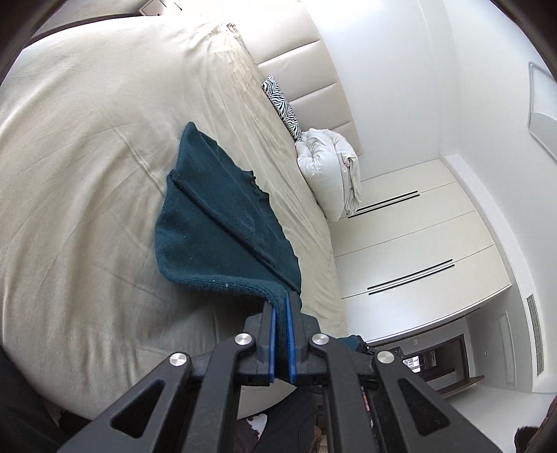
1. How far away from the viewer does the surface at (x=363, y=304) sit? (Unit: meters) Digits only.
2.009
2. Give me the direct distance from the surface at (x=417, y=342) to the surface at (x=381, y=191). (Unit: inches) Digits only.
96.9
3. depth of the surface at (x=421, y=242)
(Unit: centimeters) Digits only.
198.1
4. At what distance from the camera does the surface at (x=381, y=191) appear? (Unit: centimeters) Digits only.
257.0
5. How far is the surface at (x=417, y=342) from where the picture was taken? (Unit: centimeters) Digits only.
263.7
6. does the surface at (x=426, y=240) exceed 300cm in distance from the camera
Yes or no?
No
